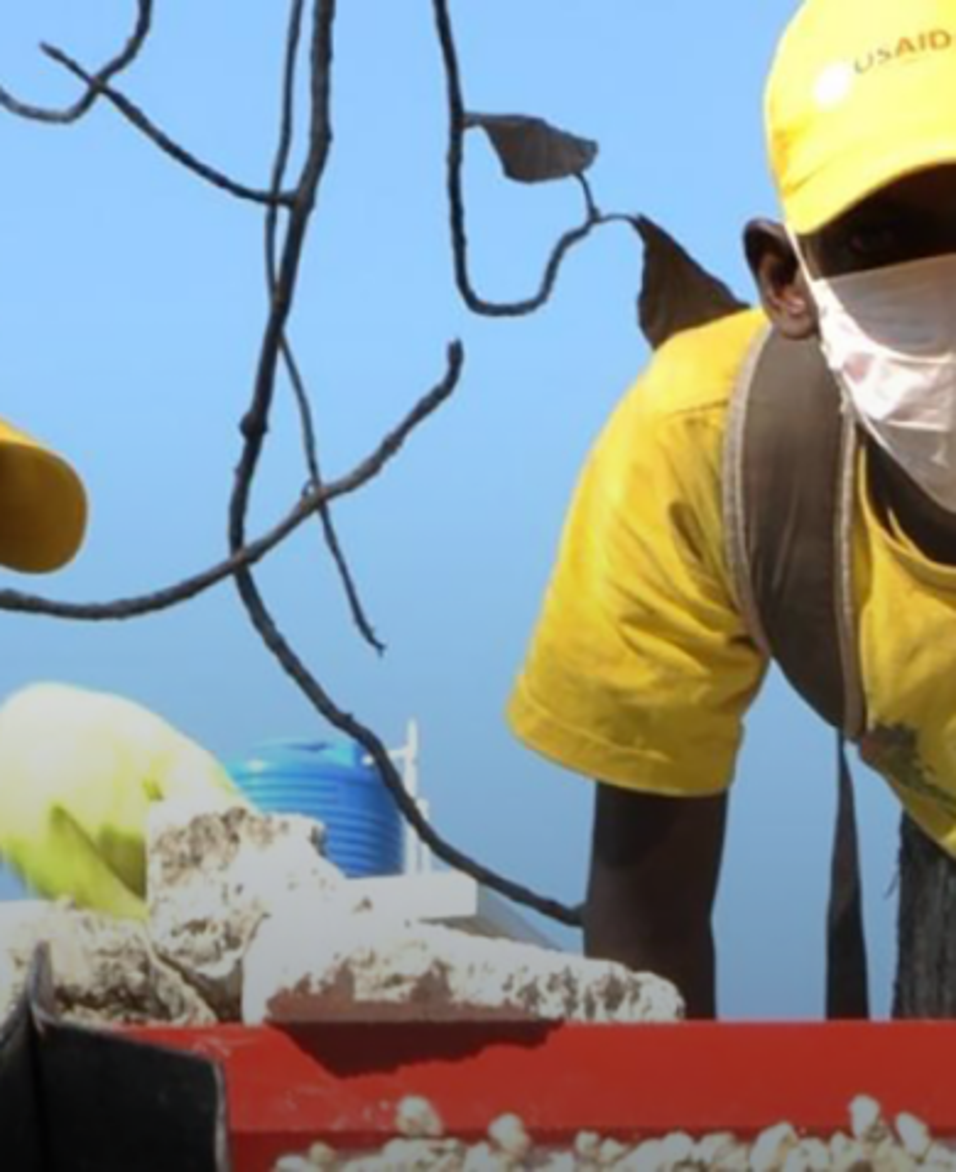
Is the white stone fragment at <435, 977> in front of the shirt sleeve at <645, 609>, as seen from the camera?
Yes

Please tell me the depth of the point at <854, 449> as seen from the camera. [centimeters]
253.8

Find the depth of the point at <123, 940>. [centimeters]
251.9

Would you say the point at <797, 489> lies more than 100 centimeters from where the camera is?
Yes

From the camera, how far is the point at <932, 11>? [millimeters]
2435

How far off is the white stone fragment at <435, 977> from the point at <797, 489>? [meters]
0.472

